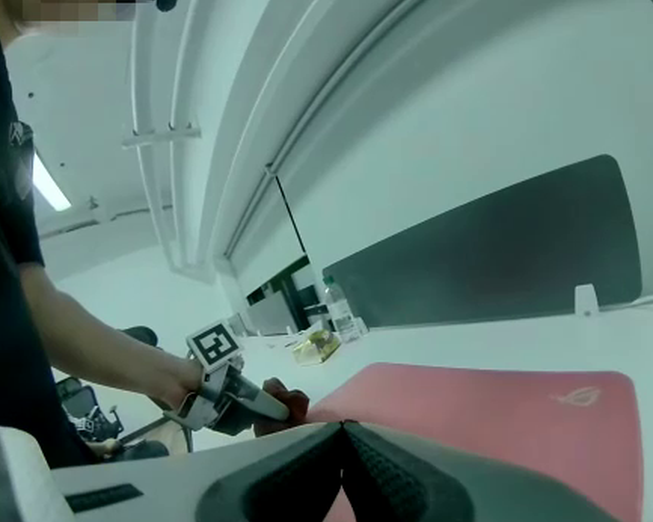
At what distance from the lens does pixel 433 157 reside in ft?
2.200

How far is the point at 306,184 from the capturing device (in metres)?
1.216

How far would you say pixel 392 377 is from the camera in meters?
0.359

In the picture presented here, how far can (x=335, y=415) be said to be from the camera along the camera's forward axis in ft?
1.023

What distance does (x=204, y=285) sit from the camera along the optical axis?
308.4cm

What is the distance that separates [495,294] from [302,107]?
3.756 ft

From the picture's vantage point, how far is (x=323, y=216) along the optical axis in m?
1.175

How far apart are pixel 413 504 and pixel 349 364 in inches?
19.52

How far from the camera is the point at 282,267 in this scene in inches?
66.70

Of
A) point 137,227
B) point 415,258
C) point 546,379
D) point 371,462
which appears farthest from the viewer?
point 137,227

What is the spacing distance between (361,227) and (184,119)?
1082mm

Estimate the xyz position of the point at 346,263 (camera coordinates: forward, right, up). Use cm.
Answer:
(69.6, 5.9, -0.6)

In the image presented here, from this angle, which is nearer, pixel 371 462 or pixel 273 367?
pixel 371 462

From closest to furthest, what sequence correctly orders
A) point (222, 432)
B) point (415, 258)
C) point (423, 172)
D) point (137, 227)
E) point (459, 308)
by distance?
point (222, 432) → point (459, 308) → point (415, 258) → point (423, 172) → point (137, 227)

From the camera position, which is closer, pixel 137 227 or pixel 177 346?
pixel 177 346

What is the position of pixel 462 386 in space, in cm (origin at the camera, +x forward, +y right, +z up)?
(25.2, 18.9, -16.9)

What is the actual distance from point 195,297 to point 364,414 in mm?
3322

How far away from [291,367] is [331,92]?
3.626 feet

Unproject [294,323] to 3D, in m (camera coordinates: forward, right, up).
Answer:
(1.133, -0.165, -0.316)

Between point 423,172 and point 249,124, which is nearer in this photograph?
point 423,172

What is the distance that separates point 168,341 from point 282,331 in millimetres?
2482

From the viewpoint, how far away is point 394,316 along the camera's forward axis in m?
0.604

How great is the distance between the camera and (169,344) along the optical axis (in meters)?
2.687
